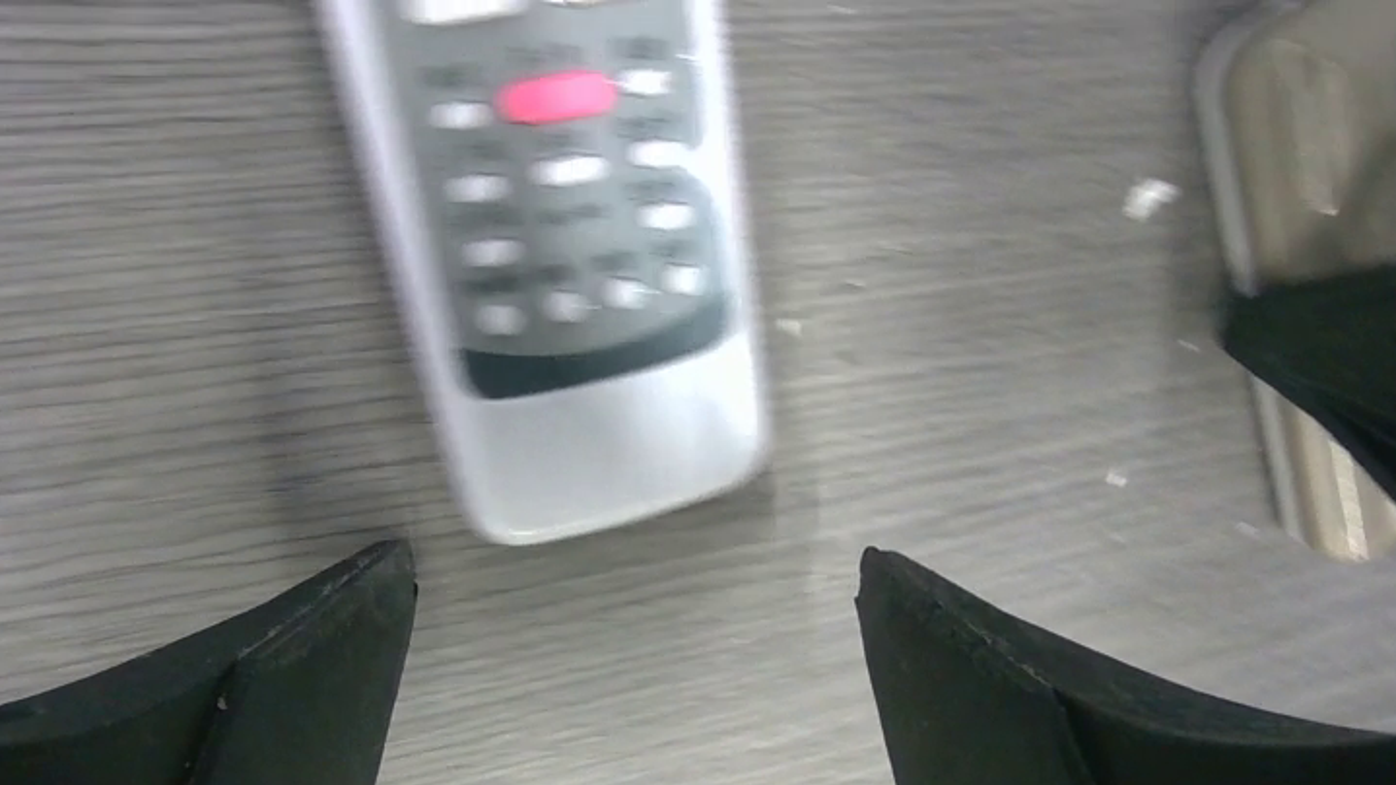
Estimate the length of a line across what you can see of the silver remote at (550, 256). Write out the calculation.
Actual span: about 5.5 cm
Opposite edges: (391, 276), (746, 233)
Apparent span = sqrt((746 - 391)^2 + (276 - 233)^2) = 358 px
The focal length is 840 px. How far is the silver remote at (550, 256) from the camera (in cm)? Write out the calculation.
Distance from the camera = focal length * actual span / apparent span = 840 * 5.5 / 358 = 12.9 cm
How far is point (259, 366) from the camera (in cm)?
13.4
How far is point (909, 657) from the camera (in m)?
0.121
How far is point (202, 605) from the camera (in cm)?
14.5
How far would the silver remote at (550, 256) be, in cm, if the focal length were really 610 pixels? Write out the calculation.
Distance from the camera = focal length * actual span / apparent span = 610 * 5.5 / 358 = 9.4 cm
